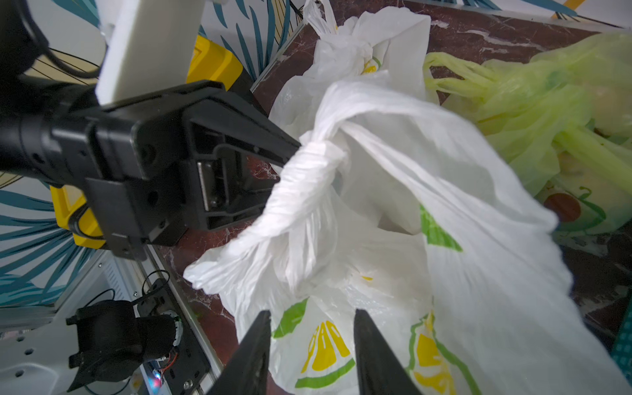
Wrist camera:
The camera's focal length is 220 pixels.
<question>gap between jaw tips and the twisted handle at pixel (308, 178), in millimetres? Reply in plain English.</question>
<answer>Straight-line range from the fingertips to the twisted handle at pixel (308, 178): 57 millimetres.</answer>
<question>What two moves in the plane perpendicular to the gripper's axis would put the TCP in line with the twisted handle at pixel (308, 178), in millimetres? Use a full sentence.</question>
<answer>The in-plane displacement from the gripper axis to the twisted handle at pixel (308, 178) amounts to 2 millimetres left and 52 millimetres up.</answer>
